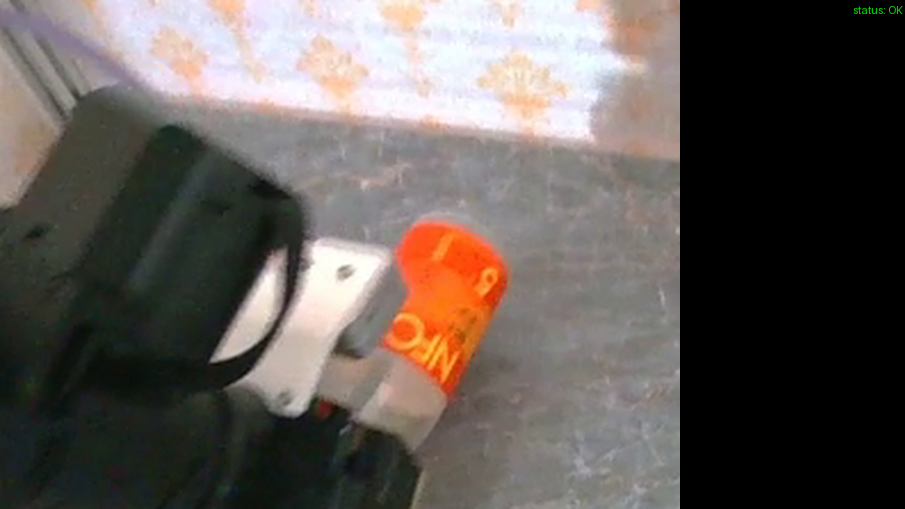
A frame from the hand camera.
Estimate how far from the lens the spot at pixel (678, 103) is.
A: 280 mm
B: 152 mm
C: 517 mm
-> C
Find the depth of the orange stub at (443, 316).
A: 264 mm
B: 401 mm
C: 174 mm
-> B
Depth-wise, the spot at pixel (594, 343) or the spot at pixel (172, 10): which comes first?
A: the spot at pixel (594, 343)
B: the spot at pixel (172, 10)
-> A
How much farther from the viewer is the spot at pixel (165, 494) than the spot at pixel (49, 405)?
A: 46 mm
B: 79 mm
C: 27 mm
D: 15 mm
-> A
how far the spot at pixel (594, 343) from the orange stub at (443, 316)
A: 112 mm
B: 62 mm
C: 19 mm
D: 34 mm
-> A
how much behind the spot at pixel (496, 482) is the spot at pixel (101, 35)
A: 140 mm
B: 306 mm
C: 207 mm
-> B
